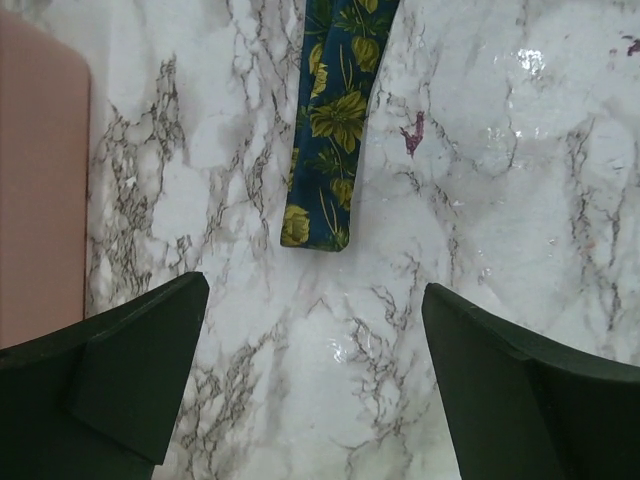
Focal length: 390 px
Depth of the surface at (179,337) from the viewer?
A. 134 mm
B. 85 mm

A

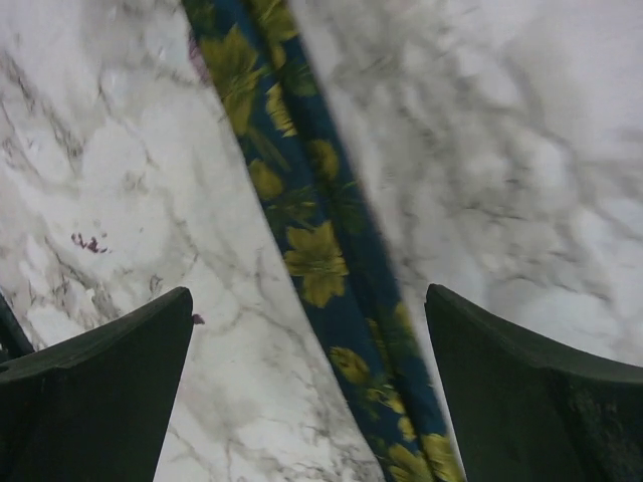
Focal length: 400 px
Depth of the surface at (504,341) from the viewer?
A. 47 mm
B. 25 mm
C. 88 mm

C

